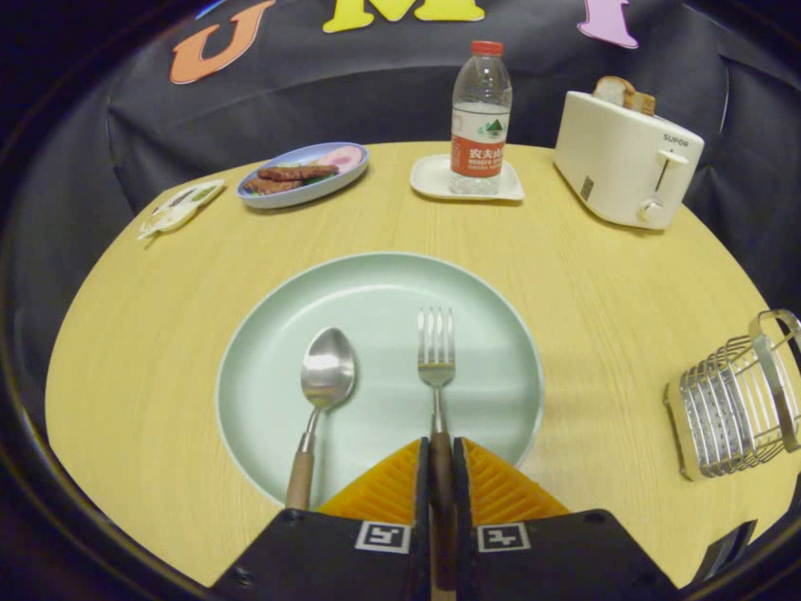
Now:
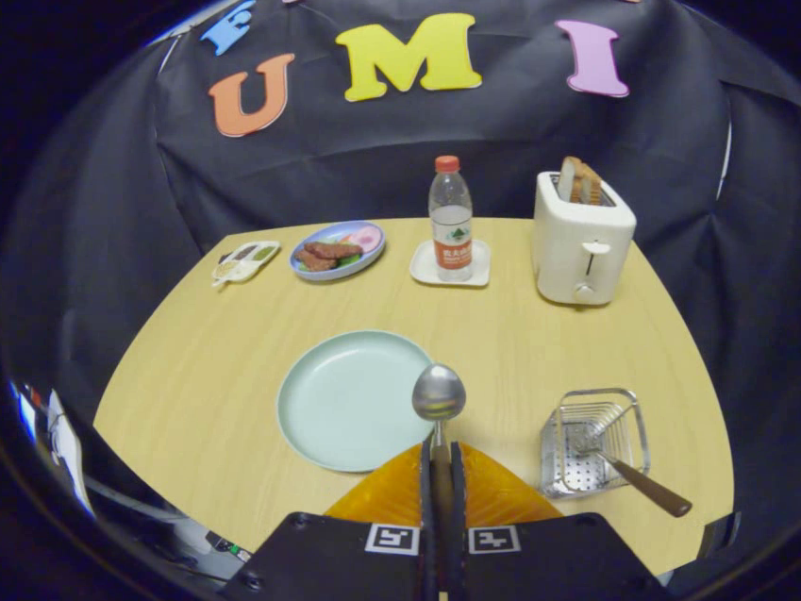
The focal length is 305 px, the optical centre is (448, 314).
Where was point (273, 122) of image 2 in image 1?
[232, 61]
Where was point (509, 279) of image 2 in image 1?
[549, 197]
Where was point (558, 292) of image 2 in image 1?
[618, 209]
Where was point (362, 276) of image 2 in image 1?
[341, 197]
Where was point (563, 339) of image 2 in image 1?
[639, 266]
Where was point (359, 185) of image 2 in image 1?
[327, 115]
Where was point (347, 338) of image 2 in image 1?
[335, 267]
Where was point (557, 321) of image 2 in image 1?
[618, 245]
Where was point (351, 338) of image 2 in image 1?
[341, 266]
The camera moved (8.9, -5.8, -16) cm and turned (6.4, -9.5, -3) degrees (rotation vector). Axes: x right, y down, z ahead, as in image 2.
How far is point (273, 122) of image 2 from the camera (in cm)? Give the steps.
Same point in image 1: (232, 61)
Lens distortion: too large to triangulate
Estimated depth ~ 57.9 cm
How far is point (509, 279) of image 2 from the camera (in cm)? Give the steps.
Same point in image 1: (549, 197)
Lens distortion: too large to triangulate
Estimated depth ~ 50.6 cm
